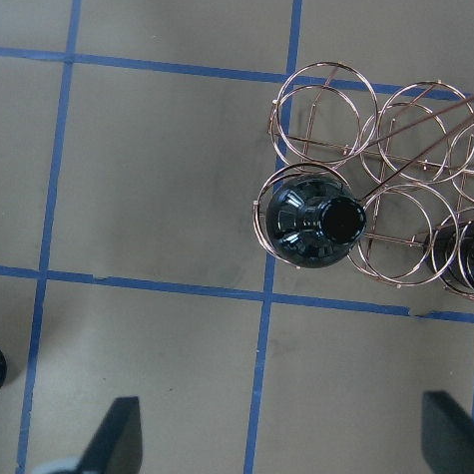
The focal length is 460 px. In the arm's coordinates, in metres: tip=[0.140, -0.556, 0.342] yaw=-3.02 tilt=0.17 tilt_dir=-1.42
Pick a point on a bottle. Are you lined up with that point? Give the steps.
Bottle: pixel (315, 220)
Where the gripper would land: (258, 313)
Error right in the picture ~ 0.028 m
Error up in the picture ~ 0.073 m
Picture right, in the arm's axes = (cos(yaw), sin(yaw)) = (cos(-3.02), sin(-3.02)) = (-0.993, -0.121)
Picture up, in the arm's axes = (-sin(yaw), cos(yaw)) = (0.121, -0.993)
Move = error right * picture right + error up * picture up = 0.028 * (-0.993, -0.121) + 0.073 * (0.121, -0.993) = (-0.019, -0.076) m
Goal = tip + move = (0.140, -0.556) + (-0.019, -0.076) = (0.121, -0.632) m
Length of the move = sqrt((-0.019)**2 + (-0.076)**2) = 0.078 m
Lined up (within 0.02 m)? 0.078 >= 0.02, so no
